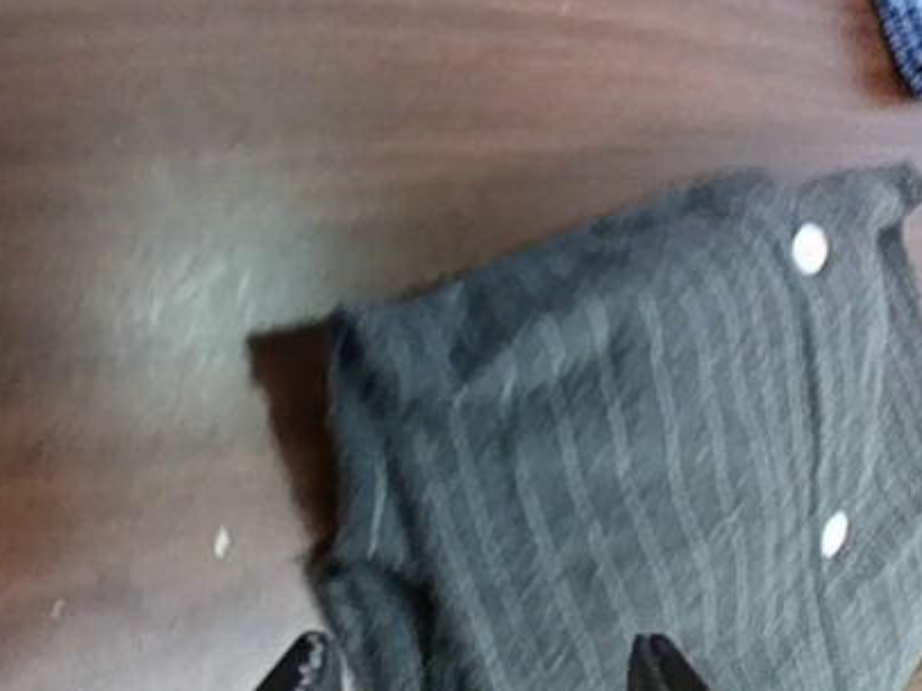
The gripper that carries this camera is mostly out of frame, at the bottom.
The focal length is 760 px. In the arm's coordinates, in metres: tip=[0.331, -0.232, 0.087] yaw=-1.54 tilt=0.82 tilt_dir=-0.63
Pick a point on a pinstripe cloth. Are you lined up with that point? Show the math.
Pinstripe cloth: at (605, 439)
Spot straight below the gripper: (284, 567)
Gap right in the picture: about 0.059 m
Gap up in the picture: about 0.030 m
Picture right, in the arm's axes = (cos(yaw), sin(yaw)) = (cos(-1.54), sin(-1.54)) = (0.031, -1.000)
Picture up, in the arm's axes = (-sin(yaw), cos(yaw)) = (1.000, 0.031)
Move = gap right * picture right + gap up * picture up = 0.059 * (0.031, -1.000) + 0.030 * (1.000, 0.031) = (0.032, -0.058) m
New position = tip + move = (0.331, -0.232) + (0.032, -0.058) = (0.363, -0.290) m
Distance to move = sqrt(0.032^2 + (-0.058)^2) = 0.066 m
Lined up (within 0.02 m)? 0.066 >= 0.02, so no
